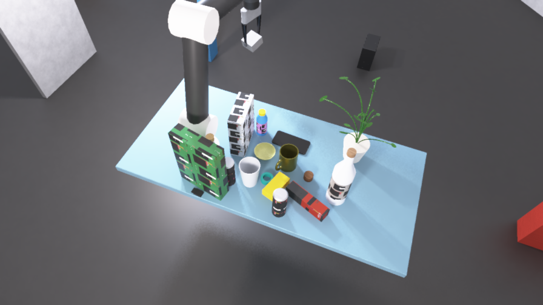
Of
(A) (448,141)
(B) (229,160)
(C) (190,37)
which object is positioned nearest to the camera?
(C) (190,37)

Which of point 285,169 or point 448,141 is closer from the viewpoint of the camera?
point 285,169

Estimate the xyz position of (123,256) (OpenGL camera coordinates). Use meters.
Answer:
(-0.801, -0.564, -1.980)

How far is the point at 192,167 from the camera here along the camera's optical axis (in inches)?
51.57

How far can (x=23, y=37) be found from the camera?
90.88 inches

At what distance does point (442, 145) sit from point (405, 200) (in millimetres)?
1291

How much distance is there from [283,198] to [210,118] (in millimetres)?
397

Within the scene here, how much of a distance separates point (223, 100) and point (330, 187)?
0.679m

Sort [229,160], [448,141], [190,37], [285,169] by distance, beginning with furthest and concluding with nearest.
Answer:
1. [448,141]
2. [285,169]
3. [229,160]
4. [190,37]

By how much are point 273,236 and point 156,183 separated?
0.862m

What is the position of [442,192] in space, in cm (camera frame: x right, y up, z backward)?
(107.4, -25.3, -228.7)

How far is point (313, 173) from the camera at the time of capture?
4.735ft

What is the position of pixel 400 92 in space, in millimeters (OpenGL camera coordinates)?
(987, 458, -2795)

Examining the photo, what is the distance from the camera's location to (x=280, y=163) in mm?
1448

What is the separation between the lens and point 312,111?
104.31 inches

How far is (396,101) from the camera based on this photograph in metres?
2.737

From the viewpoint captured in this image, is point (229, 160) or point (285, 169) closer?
point (229, 160)

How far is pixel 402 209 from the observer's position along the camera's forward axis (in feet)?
4.581

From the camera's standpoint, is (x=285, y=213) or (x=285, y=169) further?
(x=285, y=169)

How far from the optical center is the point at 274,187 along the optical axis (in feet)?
4.564

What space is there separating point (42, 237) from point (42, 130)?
81.0cm

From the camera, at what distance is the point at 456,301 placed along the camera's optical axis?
6.246 ft

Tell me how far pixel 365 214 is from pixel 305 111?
1.381 meters
